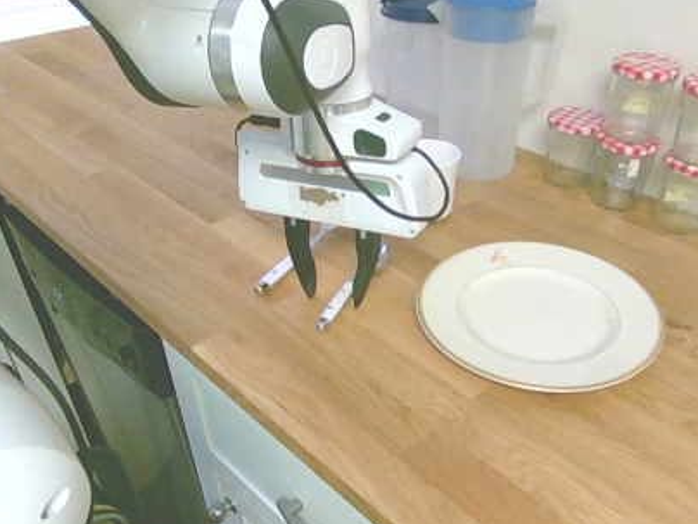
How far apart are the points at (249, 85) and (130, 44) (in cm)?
9.9
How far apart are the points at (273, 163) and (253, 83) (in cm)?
17.5
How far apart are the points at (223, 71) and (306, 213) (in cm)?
19.9
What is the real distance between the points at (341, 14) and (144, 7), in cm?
14.4
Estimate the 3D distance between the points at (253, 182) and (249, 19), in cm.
22.2
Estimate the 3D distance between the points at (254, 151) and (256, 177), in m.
0.027
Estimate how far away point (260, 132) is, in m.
0.667
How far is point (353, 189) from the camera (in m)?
0.644
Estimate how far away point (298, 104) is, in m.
0.507
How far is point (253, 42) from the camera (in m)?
0.476
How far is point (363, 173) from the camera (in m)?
0.626
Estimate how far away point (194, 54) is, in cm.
49.8
